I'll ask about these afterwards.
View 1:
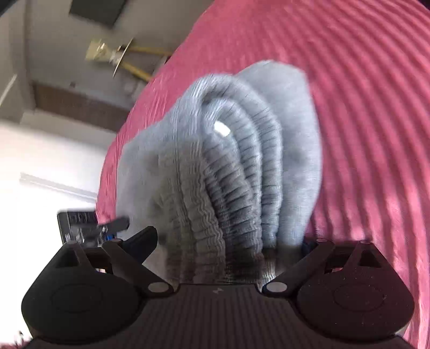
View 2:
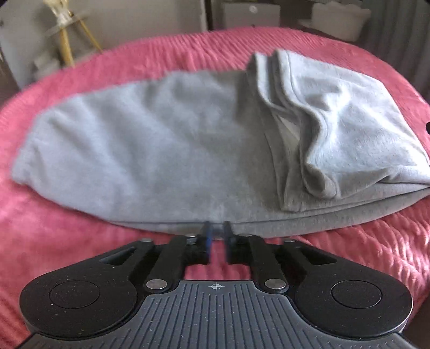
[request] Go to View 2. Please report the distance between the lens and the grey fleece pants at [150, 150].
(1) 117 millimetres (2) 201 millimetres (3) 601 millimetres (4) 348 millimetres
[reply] 2
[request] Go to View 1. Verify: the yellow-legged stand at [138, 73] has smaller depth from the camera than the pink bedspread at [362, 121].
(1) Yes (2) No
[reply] 2
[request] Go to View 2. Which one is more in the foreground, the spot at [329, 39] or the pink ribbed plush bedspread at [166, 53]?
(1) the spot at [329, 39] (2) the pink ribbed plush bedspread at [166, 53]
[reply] 2
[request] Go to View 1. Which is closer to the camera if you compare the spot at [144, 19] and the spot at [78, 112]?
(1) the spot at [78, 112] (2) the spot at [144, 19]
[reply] 2
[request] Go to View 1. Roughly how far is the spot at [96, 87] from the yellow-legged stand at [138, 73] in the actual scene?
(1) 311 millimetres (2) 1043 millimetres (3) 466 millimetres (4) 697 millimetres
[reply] 2
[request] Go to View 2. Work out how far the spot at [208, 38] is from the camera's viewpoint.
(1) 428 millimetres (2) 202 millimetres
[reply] 1
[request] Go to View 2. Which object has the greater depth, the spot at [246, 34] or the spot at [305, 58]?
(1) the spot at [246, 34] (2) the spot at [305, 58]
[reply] 1
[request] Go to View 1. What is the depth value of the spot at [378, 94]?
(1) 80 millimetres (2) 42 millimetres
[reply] 1
